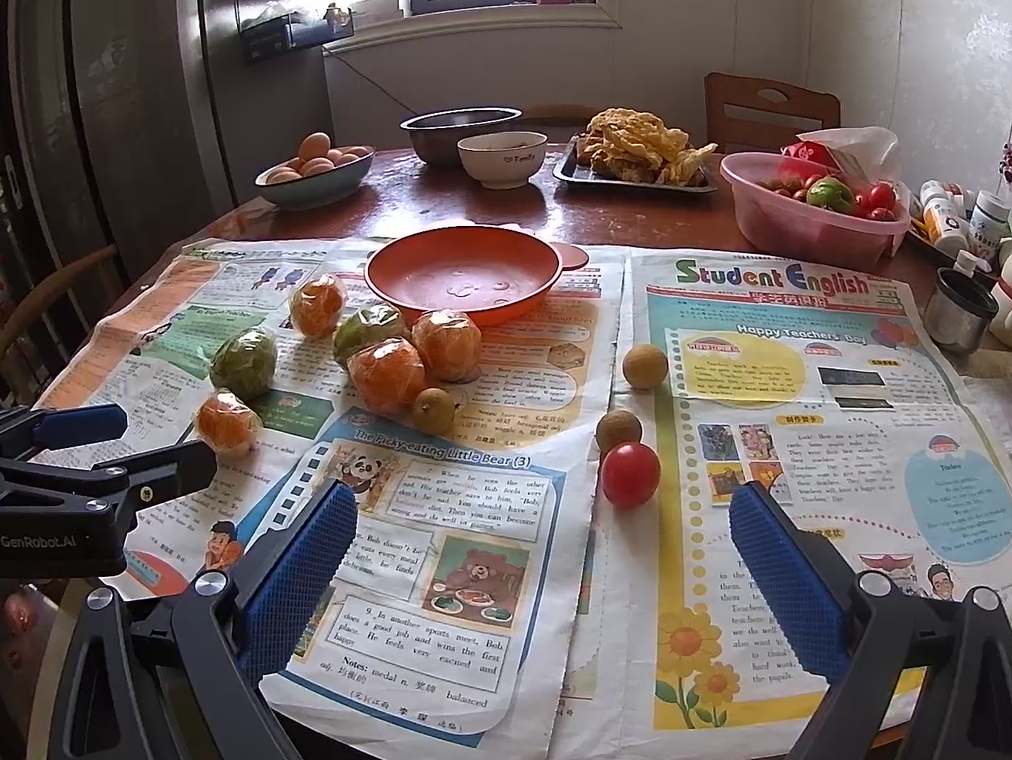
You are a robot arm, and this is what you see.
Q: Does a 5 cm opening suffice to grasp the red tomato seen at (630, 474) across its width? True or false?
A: True
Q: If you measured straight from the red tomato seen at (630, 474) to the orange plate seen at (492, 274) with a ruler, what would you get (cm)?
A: 22.5 cm
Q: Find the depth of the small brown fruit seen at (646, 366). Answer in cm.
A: 25.4 cm
